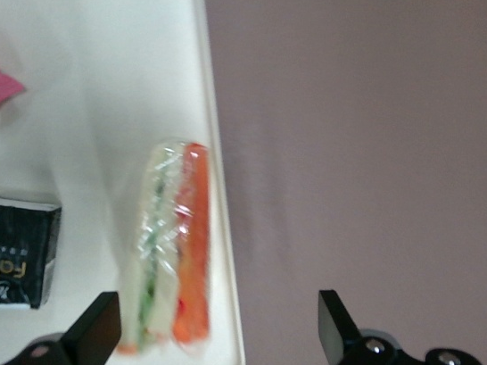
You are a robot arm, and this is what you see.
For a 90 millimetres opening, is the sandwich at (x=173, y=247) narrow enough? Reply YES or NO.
YES
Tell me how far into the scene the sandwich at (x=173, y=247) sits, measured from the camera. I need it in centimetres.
approximately 24.7 centimetres
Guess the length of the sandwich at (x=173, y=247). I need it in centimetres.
approximately 15.1 centimetres
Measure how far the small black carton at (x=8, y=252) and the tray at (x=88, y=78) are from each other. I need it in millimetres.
approximately 134 millimetres
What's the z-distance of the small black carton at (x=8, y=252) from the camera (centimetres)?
approximately 22.8 centimetres
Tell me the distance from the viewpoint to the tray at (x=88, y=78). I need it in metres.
approximately 0.254 metres
